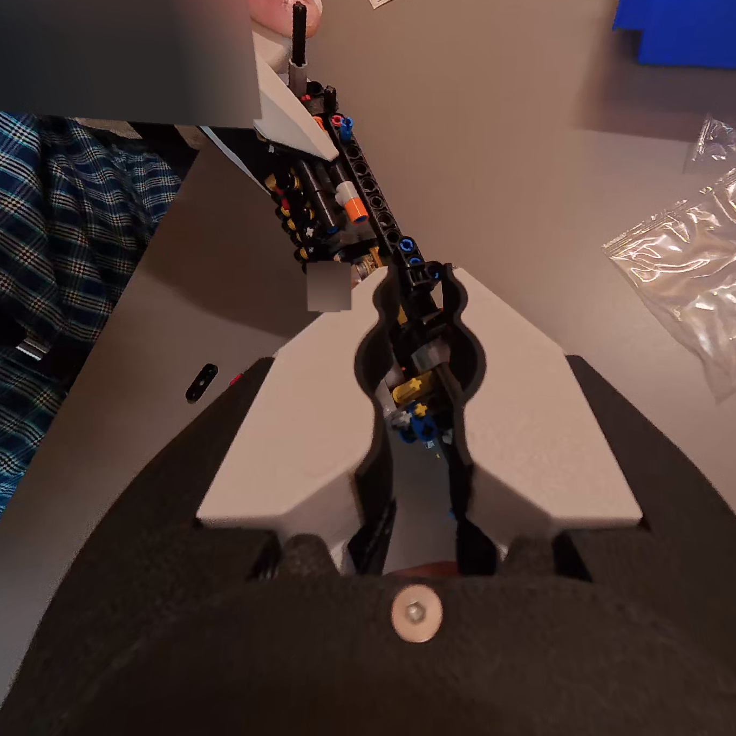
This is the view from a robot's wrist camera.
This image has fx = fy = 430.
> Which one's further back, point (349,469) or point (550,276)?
Point (550,276).
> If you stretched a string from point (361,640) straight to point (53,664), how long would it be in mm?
34 mm.
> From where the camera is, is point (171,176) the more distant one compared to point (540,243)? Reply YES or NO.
YES.
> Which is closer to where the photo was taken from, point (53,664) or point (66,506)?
Point (53,664).
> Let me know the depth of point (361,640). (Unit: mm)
52 mm.
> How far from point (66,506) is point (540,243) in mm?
308 mm.
